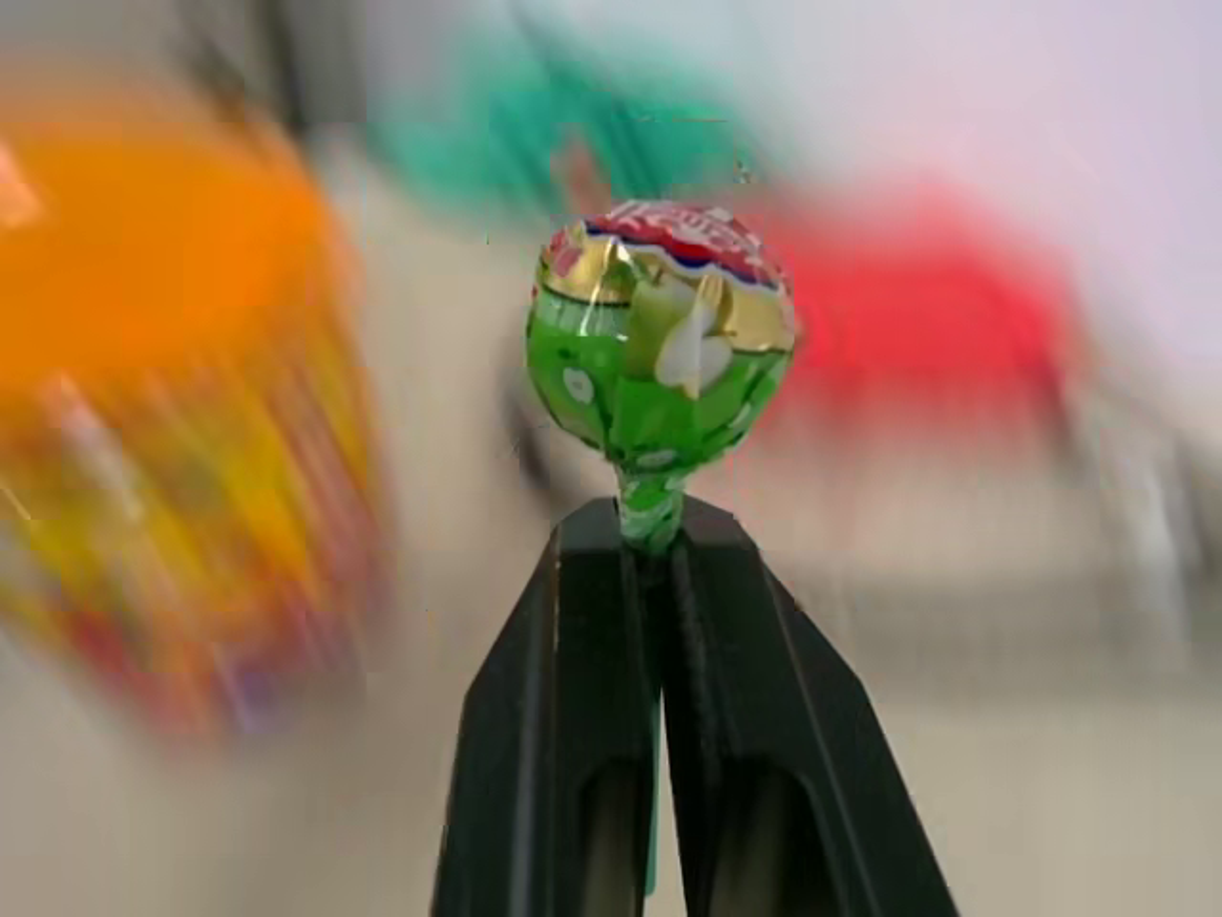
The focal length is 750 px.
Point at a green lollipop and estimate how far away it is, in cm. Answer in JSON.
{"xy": [659, 329], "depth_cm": 6.8}
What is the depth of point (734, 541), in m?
0.080
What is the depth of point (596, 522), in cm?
8.4
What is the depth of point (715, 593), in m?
0.073
